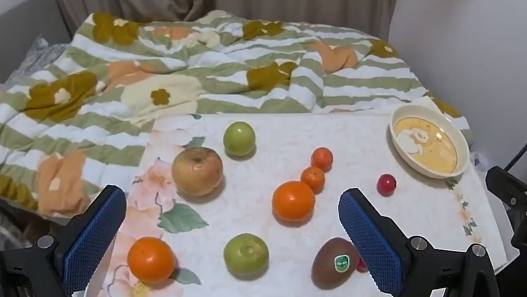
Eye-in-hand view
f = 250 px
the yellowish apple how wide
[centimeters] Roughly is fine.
I'd put it at 7 centimeters.
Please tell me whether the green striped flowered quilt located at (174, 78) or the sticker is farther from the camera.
Probably the green striped flowered quilt.
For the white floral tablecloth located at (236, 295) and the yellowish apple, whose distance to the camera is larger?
The more distant is the yellowish apple.
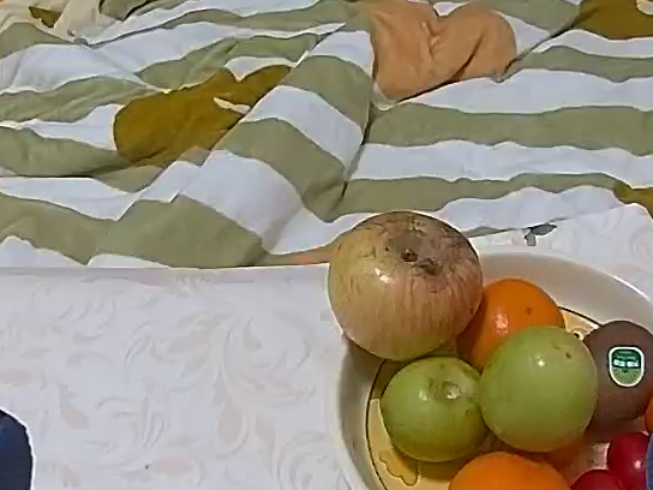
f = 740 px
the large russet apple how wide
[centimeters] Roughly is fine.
I'd put it at 7 centimeters.
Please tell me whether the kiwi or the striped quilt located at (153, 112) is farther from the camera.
Probably the striped quilt.
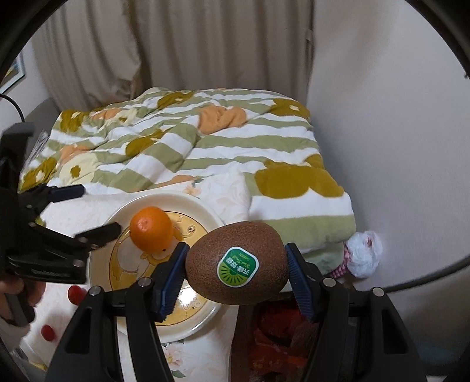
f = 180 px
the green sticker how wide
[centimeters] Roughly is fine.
I'd put it at 2 centimeters.
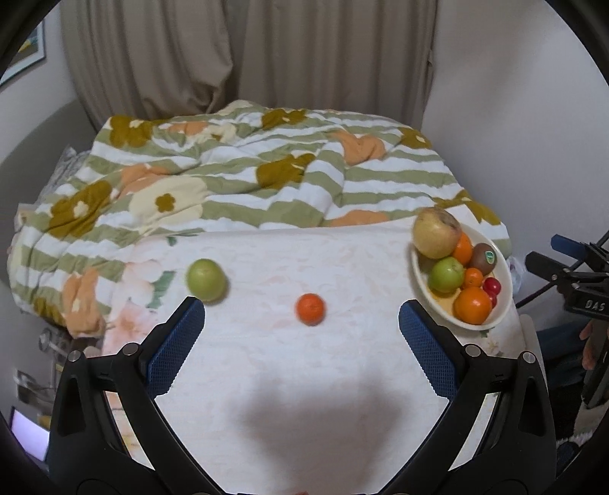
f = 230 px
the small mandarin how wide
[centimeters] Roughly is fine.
I'd put it at 4 centimeters.
